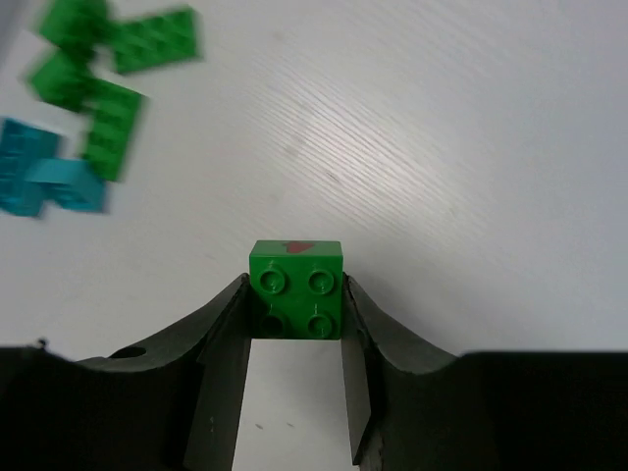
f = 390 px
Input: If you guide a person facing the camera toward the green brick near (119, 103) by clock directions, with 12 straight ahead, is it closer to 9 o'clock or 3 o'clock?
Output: 3 o'clock.
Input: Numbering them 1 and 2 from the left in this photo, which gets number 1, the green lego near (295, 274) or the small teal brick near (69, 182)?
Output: The small teal brick.
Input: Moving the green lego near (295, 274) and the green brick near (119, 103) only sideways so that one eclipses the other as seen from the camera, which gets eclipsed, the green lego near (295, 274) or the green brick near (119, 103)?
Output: The green brick.
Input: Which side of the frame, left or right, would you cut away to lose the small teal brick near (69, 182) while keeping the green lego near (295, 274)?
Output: Left.
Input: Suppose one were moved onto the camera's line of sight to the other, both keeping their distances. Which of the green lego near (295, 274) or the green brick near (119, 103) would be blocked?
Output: The green brick.
